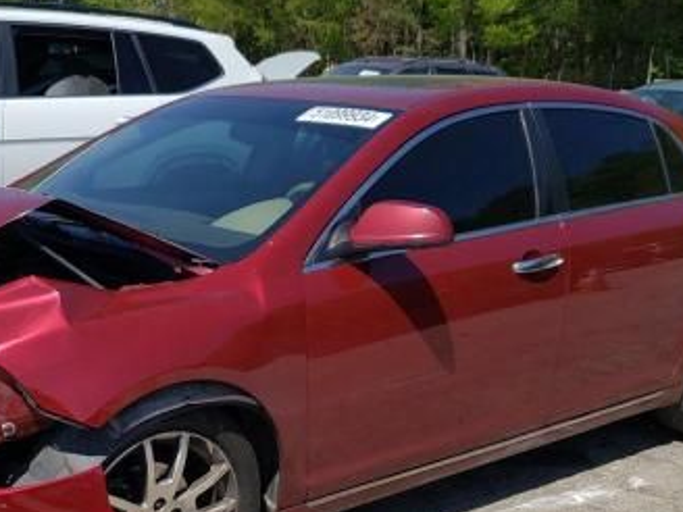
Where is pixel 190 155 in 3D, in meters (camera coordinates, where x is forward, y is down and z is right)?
(4.43, -0.39, -0.58)

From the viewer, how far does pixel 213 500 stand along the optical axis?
3.47 meters

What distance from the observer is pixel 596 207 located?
15.5 ft

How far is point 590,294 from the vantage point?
459 centimetres

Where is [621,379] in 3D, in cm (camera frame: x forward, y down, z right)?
(491, 52, 116)

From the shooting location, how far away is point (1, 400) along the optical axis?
2907mm

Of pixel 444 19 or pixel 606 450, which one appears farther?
pixel 444 19

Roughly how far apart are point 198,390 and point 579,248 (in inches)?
72.8

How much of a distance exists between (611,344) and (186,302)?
209cm

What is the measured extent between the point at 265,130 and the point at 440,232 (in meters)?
0.99

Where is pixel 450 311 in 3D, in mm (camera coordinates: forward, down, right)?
(4049, 193, 375)

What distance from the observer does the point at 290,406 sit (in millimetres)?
3588

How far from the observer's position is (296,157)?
4136mm

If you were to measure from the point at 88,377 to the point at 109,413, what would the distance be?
0.37 feet

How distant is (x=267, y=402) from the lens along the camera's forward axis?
3.52 m

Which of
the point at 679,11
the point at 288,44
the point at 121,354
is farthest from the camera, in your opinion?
the point at 288,44

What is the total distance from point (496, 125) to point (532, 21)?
30.5m

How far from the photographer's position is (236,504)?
3494 mm

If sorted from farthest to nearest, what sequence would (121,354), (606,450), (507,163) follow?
(606,450) > (507,163) > (121,354)

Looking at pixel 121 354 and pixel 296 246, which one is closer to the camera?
pixel 121 354

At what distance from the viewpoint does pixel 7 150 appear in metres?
7.42

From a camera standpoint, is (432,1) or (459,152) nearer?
(459,152)

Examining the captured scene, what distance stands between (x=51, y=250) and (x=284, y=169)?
1.03 meters
